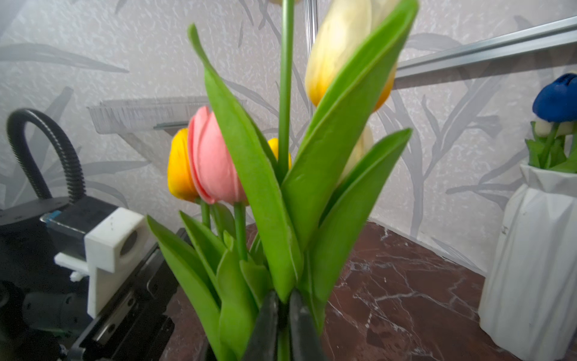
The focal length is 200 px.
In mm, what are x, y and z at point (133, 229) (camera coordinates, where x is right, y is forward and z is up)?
(-105, 145, -32)

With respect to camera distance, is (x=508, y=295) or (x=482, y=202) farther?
(x=482, y=202)

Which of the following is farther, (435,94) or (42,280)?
(435,94)

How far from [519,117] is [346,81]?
0.47m

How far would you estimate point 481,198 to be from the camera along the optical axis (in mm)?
410

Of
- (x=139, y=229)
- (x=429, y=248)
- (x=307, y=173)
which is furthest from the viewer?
(x=429, y=248)

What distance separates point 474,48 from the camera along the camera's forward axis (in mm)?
343

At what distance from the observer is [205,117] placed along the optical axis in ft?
0.31

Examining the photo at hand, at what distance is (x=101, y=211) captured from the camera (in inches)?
5.69

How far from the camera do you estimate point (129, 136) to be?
0.57 m

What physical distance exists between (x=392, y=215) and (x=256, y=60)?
24.83 inches

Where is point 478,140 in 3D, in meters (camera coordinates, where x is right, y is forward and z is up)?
(0.387, 0.396, 0.076)

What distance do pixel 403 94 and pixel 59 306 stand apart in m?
0.67

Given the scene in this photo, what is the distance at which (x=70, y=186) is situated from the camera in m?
0.15

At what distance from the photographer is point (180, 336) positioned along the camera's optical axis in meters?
0.35

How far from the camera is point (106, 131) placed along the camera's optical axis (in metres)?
0.46

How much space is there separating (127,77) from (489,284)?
2.785ft
